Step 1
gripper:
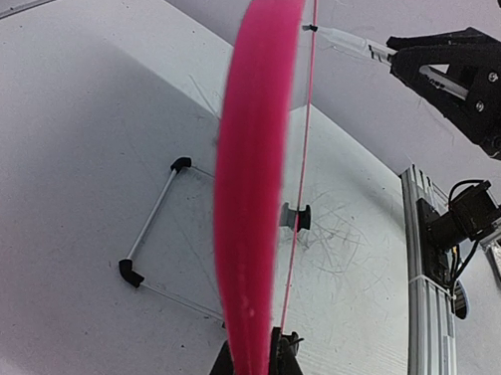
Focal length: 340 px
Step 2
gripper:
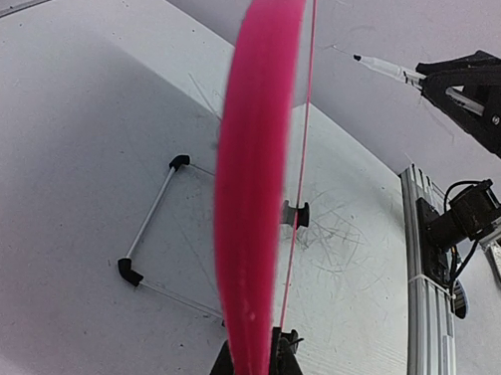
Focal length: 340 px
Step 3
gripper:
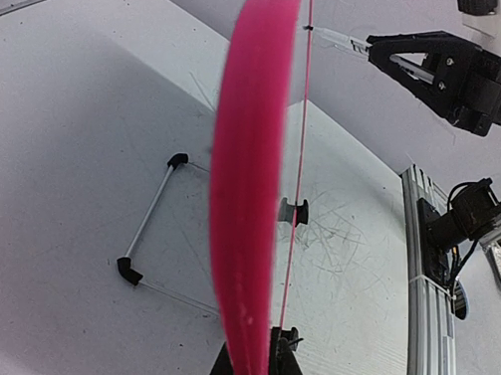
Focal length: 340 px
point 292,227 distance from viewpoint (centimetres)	40.7
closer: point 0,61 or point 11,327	point 11,327
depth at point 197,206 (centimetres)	34.9
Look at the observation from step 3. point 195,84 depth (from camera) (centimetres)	47.1
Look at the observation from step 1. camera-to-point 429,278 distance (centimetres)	48.3
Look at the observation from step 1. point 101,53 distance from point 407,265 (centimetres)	56.4
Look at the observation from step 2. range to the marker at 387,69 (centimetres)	20.1
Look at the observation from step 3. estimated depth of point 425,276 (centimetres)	47.9
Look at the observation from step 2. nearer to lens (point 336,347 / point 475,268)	point 336,347
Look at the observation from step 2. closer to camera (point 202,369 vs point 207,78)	point 202,369
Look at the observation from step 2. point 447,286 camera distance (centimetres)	49.8
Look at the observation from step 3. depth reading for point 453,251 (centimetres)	54.6
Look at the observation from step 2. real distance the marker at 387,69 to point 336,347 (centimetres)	28.4
